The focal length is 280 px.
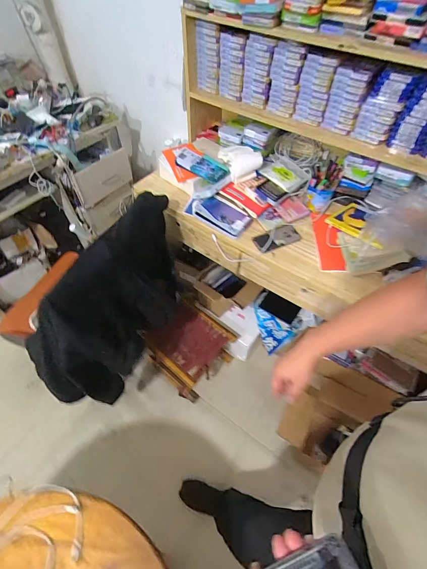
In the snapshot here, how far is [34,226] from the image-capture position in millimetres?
1480

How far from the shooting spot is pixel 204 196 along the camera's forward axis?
1.00 meters

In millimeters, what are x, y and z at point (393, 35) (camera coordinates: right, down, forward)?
(458, -634, 713)

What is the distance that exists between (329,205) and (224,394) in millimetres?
928

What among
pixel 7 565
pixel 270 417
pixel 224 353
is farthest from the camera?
pixel 224 353

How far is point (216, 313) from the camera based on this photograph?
1352 mm

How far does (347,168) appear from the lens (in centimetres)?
96.2

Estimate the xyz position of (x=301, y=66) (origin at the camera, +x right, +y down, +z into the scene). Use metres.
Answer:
(0.267, -0.666, 0.854)

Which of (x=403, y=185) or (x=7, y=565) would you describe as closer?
(x=7, y=565)

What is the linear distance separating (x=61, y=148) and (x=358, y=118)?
1141 mm

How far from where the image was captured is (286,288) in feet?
3.06

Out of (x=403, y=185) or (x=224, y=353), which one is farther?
(x=224, y=353)

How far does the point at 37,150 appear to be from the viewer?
1190 millimetres

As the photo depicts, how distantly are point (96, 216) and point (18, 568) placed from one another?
4.451 ft

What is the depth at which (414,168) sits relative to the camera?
86.1cm

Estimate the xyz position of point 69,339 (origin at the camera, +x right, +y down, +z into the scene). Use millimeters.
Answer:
(-359, 138, 698)

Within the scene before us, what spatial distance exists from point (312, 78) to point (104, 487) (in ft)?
5.23

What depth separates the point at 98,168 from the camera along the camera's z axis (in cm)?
135.1

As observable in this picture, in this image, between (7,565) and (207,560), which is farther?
(207,560)

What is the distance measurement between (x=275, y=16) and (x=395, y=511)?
1.08 metres

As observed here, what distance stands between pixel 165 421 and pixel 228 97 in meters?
1.33

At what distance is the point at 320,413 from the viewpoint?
1.22 metres

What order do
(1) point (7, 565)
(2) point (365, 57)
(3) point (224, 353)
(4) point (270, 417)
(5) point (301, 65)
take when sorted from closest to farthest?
(1) point (7, 565) < (2) point (365, 57) < (5) point (301, 65) < (4) point (270, 417) < (3) point (224, 353)
